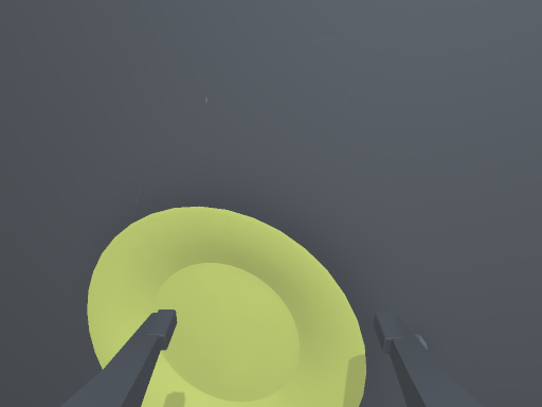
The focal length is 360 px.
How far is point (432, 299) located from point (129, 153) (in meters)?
0.17

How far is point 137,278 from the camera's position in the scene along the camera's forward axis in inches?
7.94

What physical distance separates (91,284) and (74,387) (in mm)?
105

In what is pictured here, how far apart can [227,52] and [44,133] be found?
119 millimetres

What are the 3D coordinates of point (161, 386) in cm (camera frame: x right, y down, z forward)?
(-6.7, 11.2, 22.0)

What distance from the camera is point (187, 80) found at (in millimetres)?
175

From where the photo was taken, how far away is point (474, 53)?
5.60 inches

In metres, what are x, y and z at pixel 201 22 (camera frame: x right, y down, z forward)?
(-0.032, -0.084, 0.167)

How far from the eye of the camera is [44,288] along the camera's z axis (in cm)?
23.7

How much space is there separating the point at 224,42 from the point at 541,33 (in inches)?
5.01

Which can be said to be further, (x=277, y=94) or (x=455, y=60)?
(x=277, y=94)

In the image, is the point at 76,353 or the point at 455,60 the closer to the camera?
the point at 455,60

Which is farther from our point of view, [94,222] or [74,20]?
[94,222]

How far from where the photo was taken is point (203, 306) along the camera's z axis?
0.665ft

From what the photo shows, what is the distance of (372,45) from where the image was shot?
0.15 m

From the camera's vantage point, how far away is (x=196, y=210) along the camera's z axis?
0.17m

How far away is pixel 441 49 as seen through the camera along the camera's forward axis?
0.475 feet
